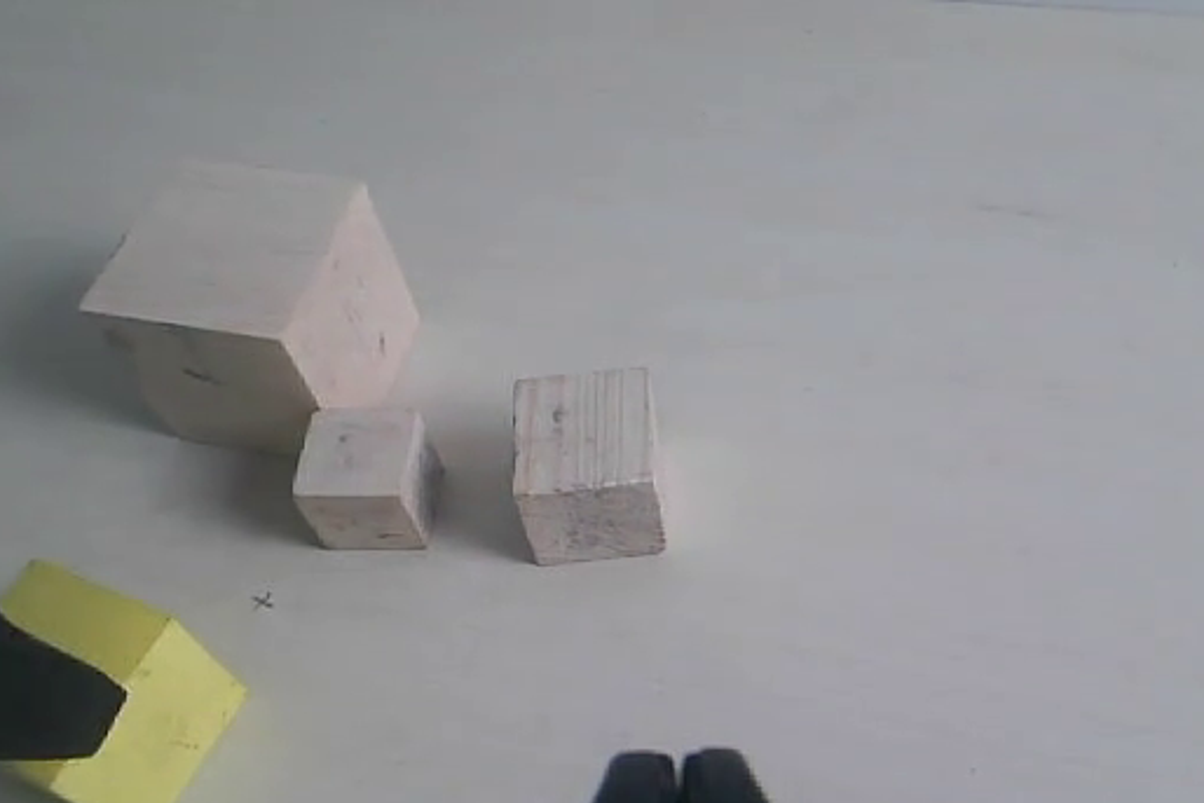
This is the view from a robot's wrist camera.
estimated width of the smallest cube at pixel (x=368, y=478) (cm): 5.4
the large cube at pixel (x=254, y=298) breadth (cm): 11.0
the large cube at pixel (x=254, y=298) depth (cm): 40.8
